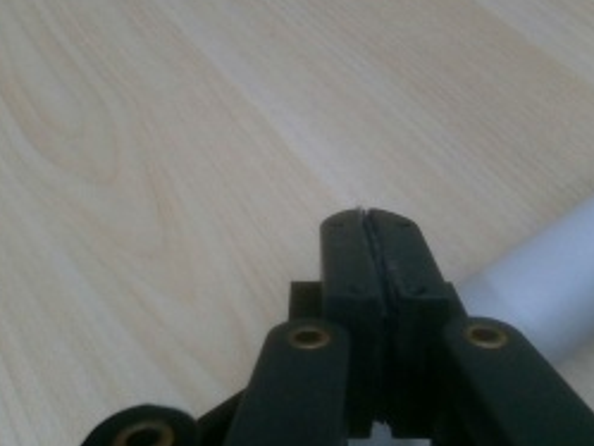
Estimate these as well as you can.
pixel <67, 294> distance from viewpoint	14 cm.
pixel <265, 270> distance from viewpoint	14 cm.
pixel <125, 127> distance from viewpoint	16 cm.
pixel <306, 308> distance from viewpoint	8 cm.
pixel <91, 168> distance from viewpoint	16 cm.
